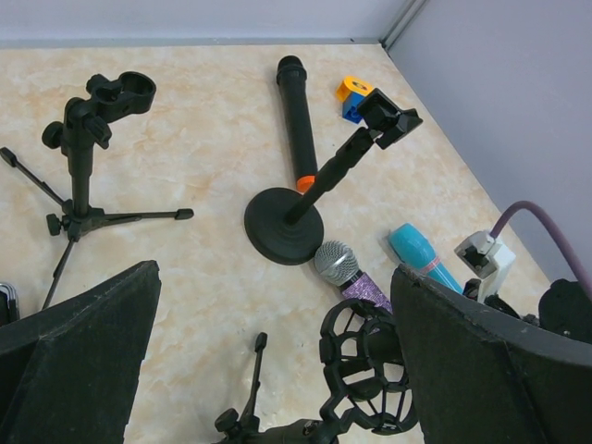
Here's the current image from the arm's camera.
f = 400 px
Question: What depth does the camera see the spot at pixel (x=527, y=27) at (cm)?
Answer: 71.8 centimetres

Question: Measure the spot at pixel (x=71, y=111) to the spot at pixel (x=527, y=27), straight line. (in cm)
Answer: 76.7 centimetres

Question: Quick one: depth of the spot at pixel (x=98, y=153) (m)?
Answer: 0.467 metres

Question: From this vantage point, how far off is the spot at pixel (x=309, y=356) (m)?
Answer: 0.462 metres

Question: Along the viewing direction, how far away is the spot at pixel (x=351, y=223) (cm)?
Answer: 59.2 centimetres

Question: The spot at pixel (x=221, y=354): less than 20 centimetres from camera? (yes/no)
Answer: no

